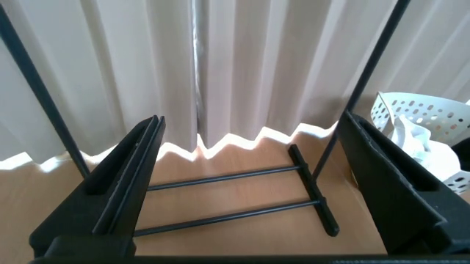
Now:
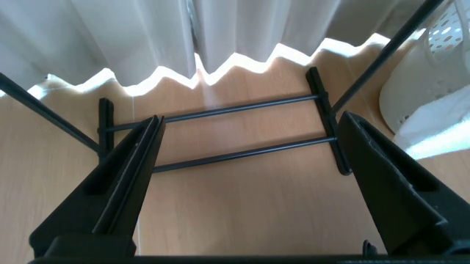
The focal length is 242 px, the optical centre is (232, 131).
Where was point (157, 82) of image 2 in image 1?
[162, 156]
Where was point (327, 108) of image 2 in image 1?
[308, 175]
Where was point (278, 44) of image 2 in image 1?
[264, 127]
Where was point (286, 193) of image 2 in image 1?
[278, 253]
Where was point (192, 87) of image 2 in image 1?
[192, 160]
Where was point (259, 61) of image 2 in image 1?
[249, 140]
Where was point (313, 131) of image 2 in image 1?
[298, 197]
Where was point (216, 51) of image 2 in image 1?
[214, 130]
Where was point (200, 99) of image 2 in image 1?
[199, 170]
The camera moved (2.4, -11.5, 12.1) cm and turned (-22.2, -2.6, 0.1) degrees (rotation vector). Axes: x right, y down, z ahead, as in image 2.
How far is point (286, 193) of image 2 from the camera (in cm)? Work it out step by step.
Same point in image 1: (278, 253)
Lens distortion: small
With the camera's turn undone = (278, 253) rotated by (22.2, 2.6, -0.1) degrees = (284, 151)
Parallax in y = 151 - 193 = -42 px
Pixels from centre = 151 - 131 = 20 px
Depth = (focal length × move down - pixels from centre × move ahead) / parallax = (242 × (-11.5) - 20 × 12.1) / (-42) = (-2783 - 242) / (-42) = -3025 / (-42) = 72.0 cm
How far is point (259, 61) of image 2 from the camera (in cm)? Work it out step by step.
Same point in image 1: (249, 140)
Lens distortion: small
With the camera's turn undone = (249, 140) rotated by (22.2, 2.6, -0.1) degrees = (262, 42)
Parallax in y = 42 - 61 = -19 px
Pixels from centre = 42 - 131 = -89 px
Depth = (focal length × move down - pixels from centre × move ahead) / parallax = (242 × (-11.5) - (-89) × 12.1) / (-19) = (-2783 - (-1076.9)) / (-19) = -1706.1 / (-19) = 89.8 cm
